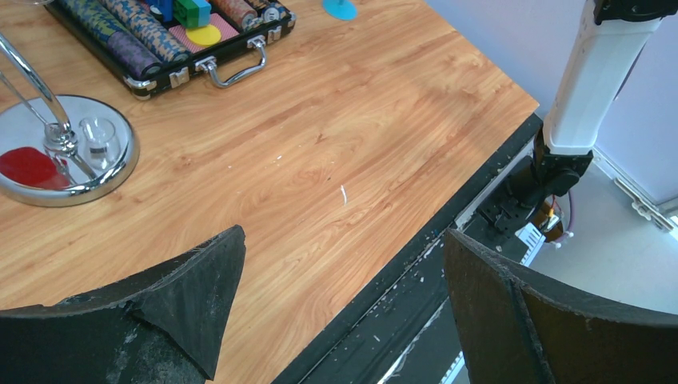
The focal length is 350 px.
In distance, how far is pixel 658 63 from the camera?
0.625m

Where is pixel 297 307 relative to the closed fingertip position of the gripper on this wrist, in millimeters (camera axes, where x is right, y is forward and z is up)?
(-54, 256, -114)

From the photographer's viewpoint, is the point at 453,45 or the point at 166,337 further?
the point at 453,45

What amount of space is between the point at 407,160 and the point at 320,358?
32.7cm

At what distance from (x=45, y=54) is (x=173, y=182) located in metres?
0.254

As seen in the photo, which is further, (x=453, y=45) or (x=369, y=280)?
(x=453, y=45)

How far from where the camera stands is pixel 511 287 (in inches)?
3.52

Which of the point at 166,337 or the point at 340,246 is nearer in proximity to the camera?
the point at 166,337

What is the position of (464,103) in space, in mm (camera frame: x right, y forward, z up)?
(237, 687, 182)

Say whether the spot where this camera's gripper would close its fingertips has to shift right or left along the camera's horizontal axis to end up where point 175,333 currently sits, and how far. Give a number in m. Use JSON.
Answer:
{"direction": "left", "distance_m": 0.043}

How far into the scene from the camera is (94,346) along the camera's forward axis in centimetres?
6.0

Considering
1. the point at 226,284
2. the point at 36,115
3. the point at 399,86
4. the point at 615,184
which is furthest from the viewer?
the point at 615,184

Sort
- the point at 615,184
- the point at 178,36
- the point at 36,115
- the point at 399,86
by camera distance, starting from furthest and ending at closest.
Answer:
the point at 615,184 → the point at 399,86 → the point at 178,36 → the point at 36,115

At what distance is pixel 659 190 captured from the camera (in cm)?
71.9

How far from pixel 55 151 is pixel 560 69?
882 millimetres

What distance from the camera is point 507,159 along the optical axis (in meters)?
0.652

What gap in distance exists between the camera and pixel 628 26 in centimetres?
33.0

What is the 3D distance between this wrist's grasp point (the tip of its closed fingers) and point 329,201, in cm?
33.8

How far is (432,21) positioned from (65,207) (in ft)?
2.563

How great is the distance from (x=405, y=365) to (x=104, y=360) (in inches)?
15.95

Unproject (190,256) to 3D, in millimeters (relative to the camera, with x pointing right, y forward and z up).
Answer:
(-48, 107, -19)

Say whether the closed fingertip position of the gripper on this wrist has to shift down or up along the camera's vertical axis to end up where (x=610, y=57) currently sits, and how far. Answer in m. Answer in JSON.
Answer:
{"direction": "up", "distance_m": 0.162}

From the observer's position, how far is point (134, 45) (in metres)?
0.450

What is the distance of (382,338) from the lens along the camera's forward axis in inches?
16.48

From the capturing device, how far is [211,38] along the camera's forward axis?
0.524m

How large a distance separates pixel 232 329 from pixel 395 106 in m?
0.447

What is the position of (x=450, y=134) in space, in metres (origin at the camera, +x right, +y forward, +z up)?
(0.193, 0.633, 0.112)
